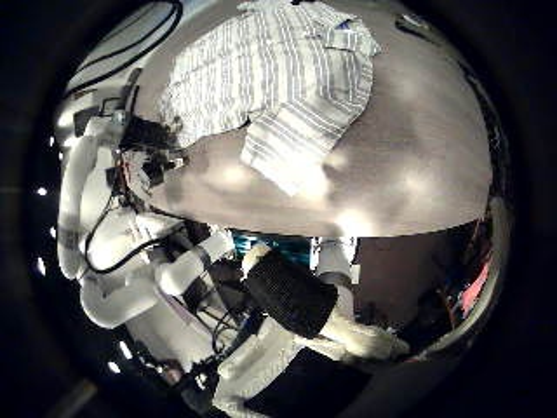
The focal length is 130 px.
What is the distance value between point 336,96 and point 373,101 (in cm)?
7.5

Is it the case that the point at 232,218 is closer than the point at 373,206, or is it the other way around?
the point at 373,206

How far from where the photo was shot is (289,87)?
0.21 meters

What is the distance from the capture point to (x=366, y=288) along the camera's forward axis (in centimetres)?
110.9

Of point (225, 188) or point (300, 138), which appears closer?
point (300, 138)

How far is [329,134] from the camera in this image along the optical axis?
8.55 inches

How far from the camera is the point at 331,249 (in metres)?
0.35

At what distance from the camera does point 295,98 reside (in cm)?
21.4

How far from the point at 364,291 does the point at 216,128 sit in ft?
6.12

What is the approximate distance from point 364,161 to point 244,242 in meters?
0.49

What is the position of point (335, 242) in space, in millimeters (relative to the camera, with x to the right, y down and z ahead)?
(188, 115, 375)

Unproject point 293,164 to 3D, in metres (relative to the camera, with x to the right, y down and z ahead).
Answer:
(0.040, -0.084, 0.262)

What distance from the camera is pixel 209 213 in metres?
0.42

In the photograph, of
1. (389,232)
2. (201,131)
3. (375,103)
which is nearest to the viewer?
(375,103)

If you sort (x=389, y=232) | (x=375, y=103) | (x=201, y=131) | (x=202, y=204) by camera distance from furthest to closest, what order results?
(x=202, y=204) → (x=201, y=131) → (x=389, y=232) → (x=375, y=103)

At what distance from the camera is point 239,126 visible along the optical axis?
0.894ft

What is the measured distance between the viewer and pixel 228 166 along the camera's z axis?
335mm

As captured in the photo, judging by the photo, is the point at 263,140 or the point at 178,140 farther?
the point at 178,140

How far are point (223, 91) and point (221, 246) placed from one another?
53.7 cm

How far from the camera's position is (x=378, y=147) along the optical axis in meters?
0.20

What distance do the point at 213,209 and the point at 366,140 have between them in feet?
1.49

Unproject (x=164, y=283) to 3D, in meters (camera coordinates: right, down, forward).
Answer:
(-0.335, 0.237, 0.288)

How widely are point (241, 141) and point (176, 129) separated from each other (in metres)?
0.28
